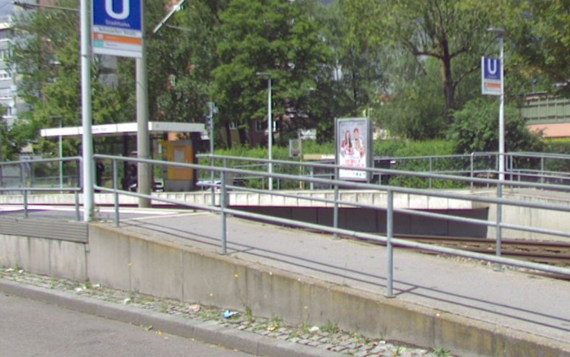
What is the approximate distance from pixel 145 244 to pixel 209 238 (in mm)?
749

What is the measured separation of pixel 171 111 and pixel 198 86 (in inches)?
170

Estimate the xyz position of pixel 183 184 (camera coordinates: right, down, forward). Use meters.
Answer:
(-3.96, 0.22, 28.58)

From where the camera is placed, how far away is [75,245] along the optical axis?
1004 centimetres

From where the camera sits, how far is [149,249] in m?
8.45

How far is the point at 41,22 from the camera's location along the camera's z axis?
222ft

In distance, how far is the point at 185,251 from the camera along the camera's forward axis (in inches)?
311

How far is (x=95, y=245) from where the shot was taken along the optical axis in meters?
9.56

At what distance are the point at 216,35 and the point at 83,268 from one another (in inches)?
1812

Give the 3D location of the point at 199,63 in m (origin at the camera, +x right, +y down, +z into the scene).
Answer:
(-6.72, -9.08, 57.47)

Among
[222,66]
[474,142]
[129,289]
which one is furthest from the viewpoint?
[222,66]

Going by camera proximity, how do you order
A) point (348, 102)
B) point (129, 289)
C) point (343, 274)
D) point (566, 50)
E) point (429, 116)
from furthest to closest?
point (348, 102)
point (429, 116)
point (566, 50)
point (129, 289)
point (343, 274)

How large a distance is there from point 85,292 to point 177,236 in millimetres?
1402

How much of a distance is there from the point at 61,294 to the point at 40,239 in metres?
2.10

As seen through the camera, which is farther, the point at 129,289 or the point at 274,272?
the point at 129,289

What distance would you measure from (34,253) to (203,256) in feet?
14.9

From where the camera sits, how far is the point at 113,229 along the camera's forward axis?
30.3ft

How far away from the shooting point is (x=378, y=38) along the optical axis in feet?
110

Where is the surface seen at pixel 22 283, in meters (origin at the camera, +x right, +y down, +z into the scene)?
(-3.66, 1.44, 10.38)

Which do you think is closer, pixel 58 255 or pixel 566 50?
pixel 58 255

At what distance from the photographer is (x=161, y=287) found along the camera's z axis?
8229 millimetres

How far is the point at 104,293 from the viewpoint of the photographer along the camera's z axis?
9.06 metres

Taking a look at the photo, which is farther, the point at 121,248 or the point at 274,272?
the point at 121,248
